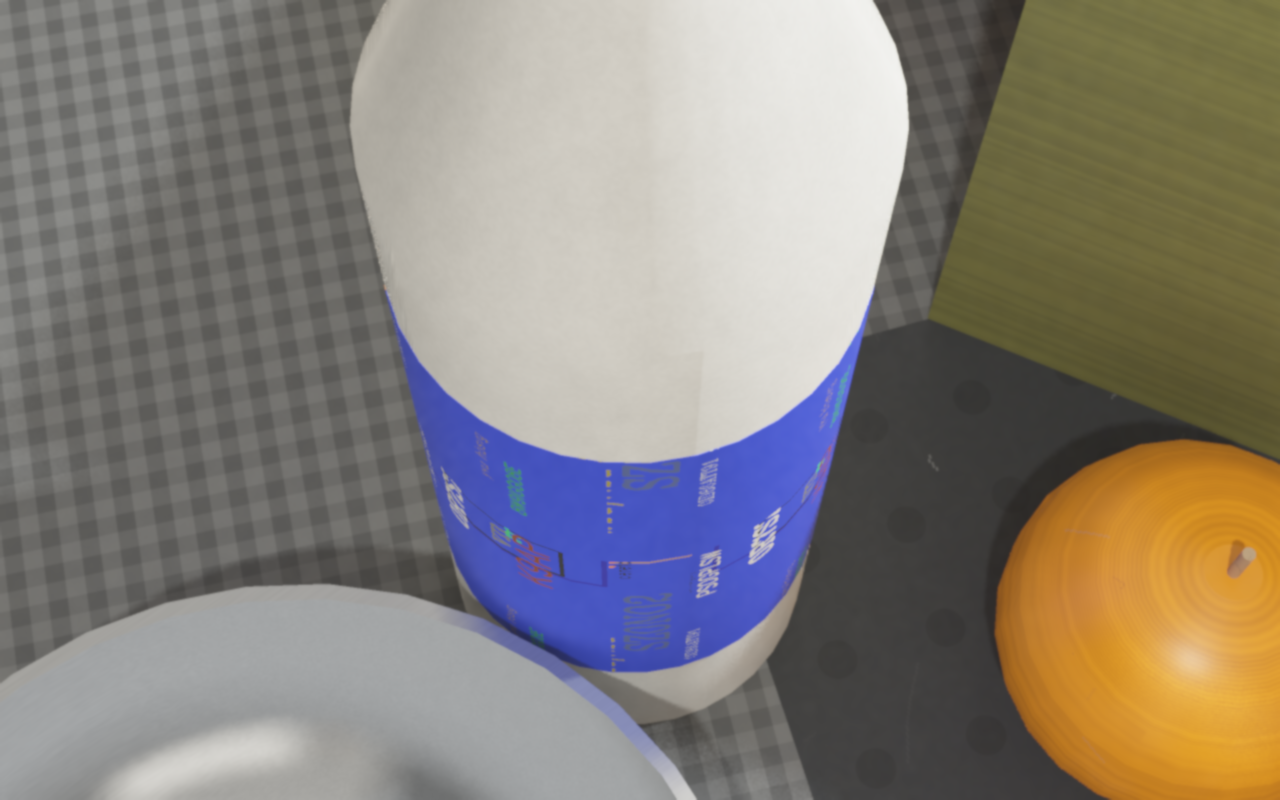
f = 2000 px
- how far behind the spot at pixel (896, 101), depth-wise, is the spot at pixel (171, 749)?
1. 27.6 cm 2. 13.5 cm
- 2. 13.5 cm
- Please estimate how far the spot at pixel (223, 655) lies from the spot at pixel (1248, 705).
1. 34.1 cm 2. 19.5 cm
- 2. 19.5 cm
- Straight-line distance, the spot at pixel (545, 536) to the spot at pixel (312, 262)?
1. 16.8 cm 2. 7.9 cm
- 1. 16.8 cm
